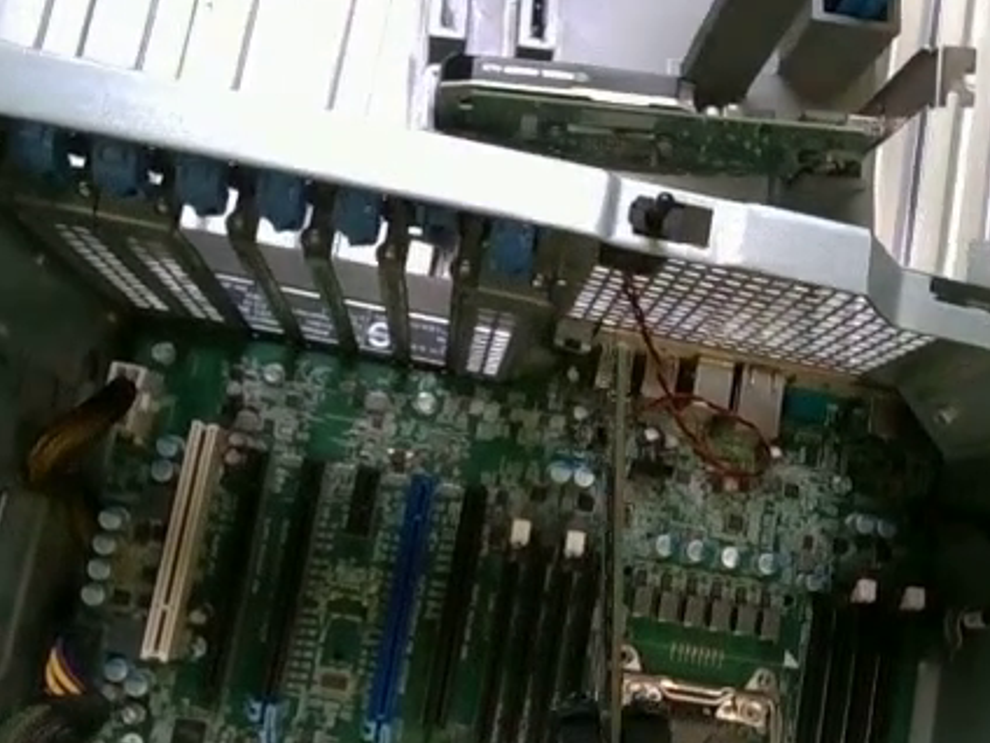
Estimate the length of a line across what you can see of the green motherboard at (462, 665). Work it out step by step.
Real size ≈ 26.8 cm
Edge pixels: (61, 642), (797, 685)
Apparent size = sqrt((797 - 61)^2 + (685 - 642)^2) = 737 px
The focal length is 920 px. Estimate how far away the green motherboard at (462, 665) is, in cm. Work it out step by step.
Distance from the camera = focal length * real size / apparent size = 920 * 26.8 / 737 = 33.5 cm
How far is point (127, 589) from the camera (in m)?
0.332
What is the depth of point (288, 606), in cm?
33.2
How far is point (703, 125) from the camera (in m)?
0.323
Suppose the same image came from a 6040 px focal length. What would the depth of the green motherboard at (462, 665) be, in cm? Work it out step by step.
Distance from the camera = focal length * real size / apparent size = 6040 * 26.8 / 737 = 219.6 cm
